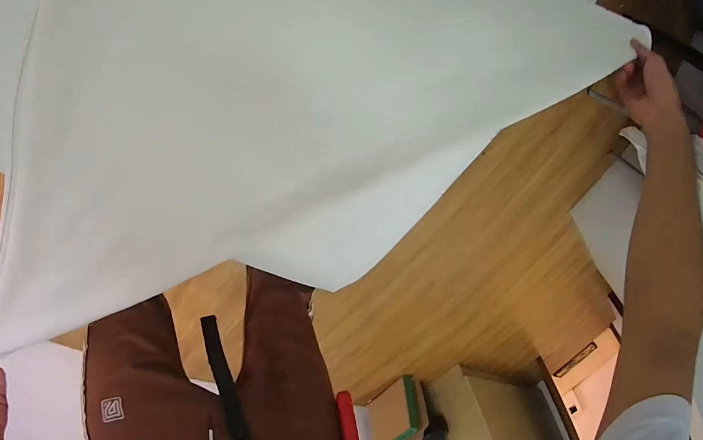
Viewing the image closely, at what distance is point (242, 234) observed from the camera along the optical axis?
382mm

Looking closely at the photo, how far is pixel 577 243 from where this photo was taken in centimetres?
181.2

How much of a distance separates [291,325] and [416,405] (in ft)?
4.680

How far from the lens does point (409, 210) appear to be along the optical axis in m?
0.469

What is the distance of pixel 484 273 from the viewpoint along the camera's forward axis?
5.267 ft

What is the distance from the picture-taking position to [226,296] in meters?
1.200

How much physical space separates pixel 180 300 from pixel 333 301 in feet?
1.820

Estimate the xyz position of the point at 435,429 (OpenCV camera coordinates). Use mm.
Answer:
(513, 1085, 1811)

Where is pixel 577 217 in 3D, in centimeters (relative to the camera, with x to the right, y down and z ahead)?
(112.9, -5.3, 163.8)

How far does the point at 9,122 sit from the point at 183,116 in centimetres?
16.8

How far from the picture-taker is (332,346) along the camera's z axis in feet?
5.101

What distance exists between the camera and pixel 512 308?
1.906 m

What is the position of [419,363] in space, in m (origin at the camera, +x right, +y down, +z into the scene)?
(0.387, 0.730, 1.893)

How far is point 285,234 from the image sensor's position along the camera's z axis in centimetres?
40.6

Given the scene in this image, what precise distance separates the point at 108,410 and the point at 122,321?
12.9cm

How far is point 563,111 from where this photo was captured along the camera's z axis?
43.07 inches

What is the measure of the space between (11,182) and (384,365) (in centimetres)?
180.0
